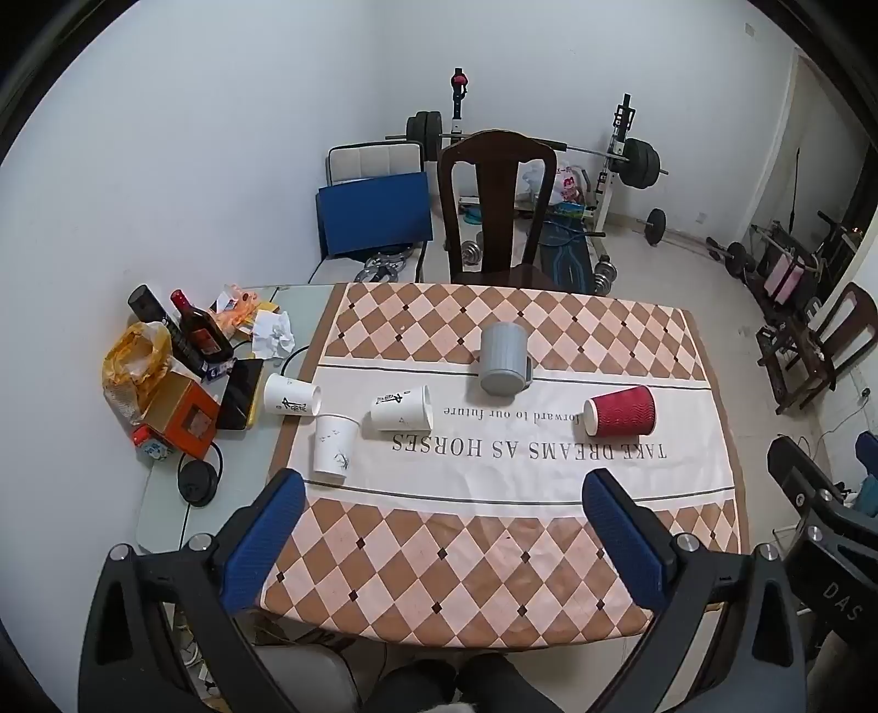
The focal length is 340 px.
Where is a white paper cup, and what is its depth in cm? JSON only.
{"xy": [402, 407], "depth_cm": 50.8}
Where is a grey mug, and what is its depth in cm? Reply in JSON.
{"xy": [504, 358], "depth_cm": 53.4}
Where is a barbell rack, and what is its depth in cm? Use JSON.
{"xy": [620, 159], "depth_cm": 153.1}
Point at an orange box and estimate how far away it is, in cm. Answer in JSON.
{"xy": [184, 414], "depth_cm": 46.2}
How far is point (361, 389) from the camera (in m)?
0.601
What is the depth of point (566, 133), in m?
1.718
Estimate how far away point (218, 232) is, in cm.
64.1
